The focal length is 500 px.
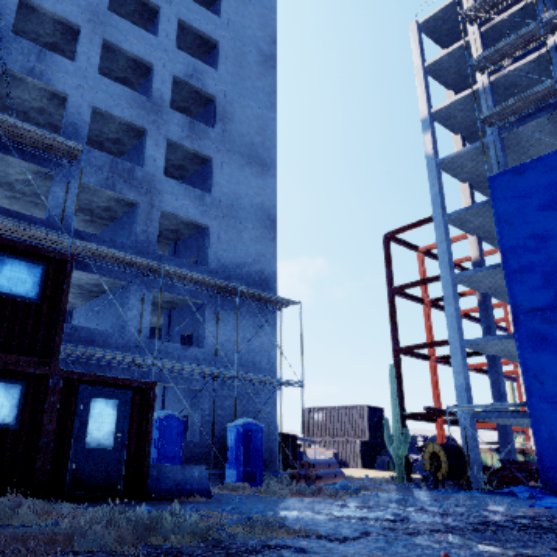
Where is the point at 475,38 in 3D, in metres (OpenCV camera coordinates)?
(12.33, -15.62, 33.87)

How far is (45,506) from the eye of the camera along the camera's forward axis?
8.20 meters

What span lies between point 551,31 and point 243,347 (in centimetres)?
2478

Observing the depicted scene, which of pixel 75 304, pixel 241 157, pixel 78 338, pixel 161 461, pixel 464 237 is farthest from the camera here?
pixel 464 237

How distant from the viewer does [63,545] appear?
17.4 ft

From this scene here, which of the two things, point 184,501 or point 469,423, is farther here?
point 469,423

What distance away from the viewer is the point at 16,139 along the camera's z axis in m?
18.2

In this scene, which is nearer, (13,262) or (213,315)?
(13,262)

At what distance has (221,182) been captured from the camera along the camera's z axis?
85.3ft

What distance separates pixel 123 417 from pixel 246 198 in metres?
17.8

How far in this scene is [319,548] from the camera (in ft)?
21.8

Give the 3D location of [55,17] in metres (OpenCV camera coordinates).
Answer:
(-10.51, -12.25, 21.57)

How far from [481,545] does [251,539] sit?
3.98 meters

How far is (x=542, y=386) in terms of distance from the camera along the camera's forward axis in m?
25.1

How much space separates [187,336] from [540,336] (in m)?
17.2

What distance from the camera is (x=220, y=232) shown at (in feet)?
82.3

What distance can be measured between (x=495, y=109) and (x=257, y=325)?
18.5 meters

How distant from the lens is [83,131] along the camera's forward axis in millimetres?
20894

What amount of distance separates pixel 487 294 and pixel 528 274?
7803mm

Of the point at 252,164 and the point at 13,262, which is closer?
the point at 13,262

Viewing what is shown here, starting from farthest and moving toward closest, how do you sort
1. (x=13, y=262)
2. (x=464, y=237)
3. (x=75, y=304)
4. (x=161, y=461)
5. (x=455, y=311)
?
(x=464, y=237) > (x=455, y=311) > (x=75, y=304) > (x=161, y=461) > (x=13, y=262)

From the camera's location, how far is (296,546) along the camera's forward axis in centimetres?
662

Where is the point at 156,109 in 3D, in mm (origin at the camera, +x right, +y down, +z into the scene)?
(-6264, -8542, 24108)
